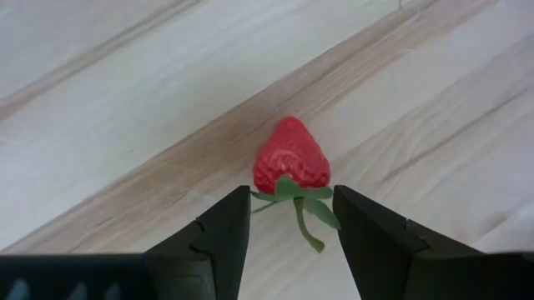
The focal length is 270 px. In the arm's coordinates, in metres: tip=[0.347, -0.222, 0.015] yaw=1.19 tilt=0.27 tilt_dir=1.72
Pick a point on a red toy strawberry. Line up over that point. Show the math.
Red toy strawberry: at (289, 156)
Where the gripper would land: (294, 199)
Error right in the image ≈ -0.003 m
Error up in the image ≈ 0.019 m
Image right, in the arm's axes = (cos(yaw), sin(yaw)) = (cos(1.19), sin(1.19)) = (0.372, 0.928)
Image up, in the arm's axes = (-sin(yaw), cos(yaw)) = (-0.928, 0.372)
Move = error right * image right + error up * image up = -0.003 * (0.372, 0.928) + 0.019 * (-0.928, 0.372) = (-0.019, 0.004) m
Goal = tip + move = (0.347, -0.222) + (-0.019, 0.004) = (0.328, -0.218) m
Length of the move = sqrt((-0.019)^2 + 0.004^2) = 0.019 m
Lined up before moving (within 0.02 m)? 0.019 < 0.02, so yes
